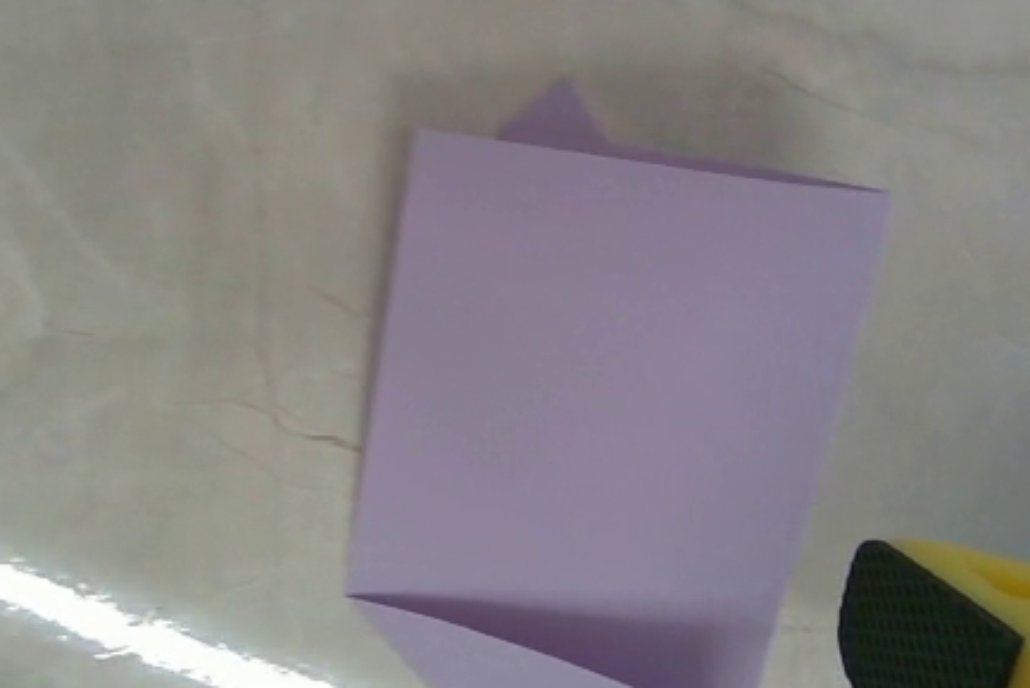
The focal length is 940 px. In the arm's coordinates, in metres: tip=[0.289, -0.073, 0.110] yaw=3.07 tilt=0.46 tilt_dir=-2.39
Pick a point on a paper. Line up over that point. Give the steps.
Paper: at (619, 324)
Going straight down, the gripper lands at: (235, 365)
Offset right in the picture ~ 0.084 m
Offset up in the picture ~ 0.002 m
Picture right, in the arm's axes = (cos(yaw), sin(yaw)) = (cos(3.07), sin(3.07)) = (-0.997, 0.072)
Picture up, in the arm's axes = (-sin(yaw), cos(yaw)) = (-0.072, -0.997)
Move = offset right * picture right + offset up * picture up = 0.084 * (-0.997, 0.072) + 0.002 * (-0.072, -0.997) = (-0.084, 0.004) m
Target = tip + move = (0.289, -0.073) + (-0.084, 0.004) = (0.205, -0.069) m
Length of the move = sqrt((-0.084)**2 + 0.004**2) = 0.084 m
Lined up before the move (within 0.02 m)? 0.084 >= 0.02, so no
